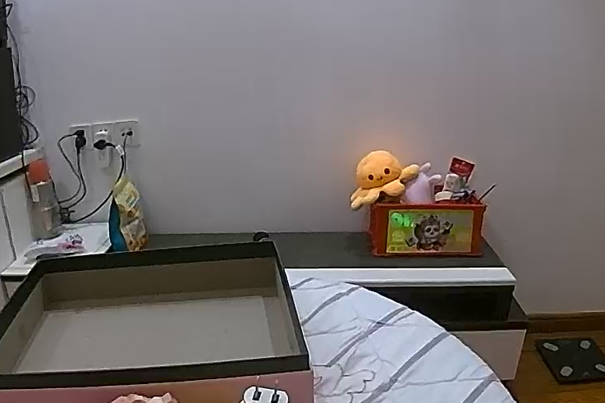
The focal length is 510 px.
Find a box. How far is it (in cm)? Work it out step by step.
Pixel: (449, 227)
Edge pixels: (427, 204), (427, 256)
Span in the image = 256 - 204 = 52 px
Physical span ≈ 14.9 cm
Distance = focal length * physical span / span in the image = 510 * 14.9 / 52 = 146.1 cm
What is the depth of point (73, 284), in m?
0.553
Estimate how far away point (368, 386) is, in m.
0.410
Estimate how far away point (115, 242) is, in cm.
148.0
